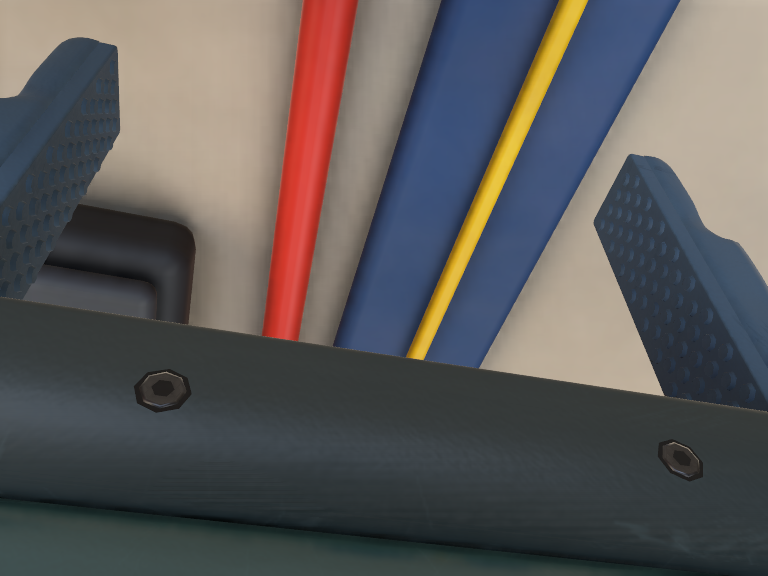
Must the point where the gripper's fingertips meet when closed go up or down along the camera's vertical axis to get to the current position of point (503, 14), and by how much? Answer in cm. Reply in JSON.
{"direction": "up", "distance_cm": 3.7}

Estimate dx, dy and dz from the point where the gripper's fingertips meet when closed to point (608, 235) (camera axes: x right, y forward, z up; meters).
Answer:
(0.053, 0.005, -0.020)

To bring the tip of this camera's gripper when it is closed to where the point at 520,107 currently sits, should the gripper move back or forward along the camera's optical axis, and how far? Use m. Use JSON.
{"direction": "forward", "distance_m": 0.035}

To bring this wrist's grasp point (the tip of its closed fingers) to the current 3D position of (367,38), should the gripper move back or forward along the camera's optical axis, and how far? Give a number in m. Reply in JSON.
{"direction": "forward", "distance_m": 0.038}

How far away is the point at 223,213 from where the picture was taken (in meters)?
0.23

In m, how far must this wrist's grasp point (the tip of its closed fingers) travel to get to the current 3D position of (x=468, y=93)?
0.05

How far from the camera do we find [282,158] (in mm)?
213

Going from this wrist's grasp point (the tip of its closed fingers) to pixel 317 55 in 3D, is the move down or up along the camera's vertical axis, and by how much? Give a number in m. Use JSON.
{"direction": "up", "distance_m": 0.028}

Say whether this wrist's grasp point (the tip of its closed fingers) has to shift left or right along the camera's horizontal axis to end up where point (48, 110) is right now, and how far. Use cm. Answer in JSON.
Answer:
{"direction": "left", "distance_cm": 5.4}

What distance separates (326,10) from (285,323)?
0.11 m

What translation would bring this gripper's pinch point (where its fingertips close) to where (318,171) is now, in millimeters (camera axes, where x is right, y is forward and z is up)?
(-18, 52, 2)

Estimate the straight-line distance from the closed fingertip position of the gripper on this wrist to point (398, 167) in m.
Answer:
0.06

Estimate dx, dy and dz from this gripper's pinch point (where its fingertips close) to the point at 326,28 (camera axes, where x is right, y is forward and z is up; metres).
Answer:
(-0.013, 0.022, 0.034)

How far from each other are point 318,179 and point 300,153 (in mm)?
11

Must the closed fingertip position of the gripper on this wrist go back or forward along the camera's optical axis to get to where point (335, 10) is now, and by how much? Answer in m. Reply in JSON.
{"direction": "forward", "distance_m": 0.019}

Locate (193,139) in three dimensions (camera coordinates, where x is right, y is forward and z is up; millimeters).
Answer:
(-59, 207, 46)

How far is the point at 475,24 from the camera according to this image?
0.570 feet

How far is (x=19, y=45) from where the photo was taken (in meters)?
0.19

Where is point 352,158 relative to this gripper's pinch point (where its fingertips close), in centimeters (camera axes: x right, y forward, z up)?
(-0.9, 6.4, 0.9)
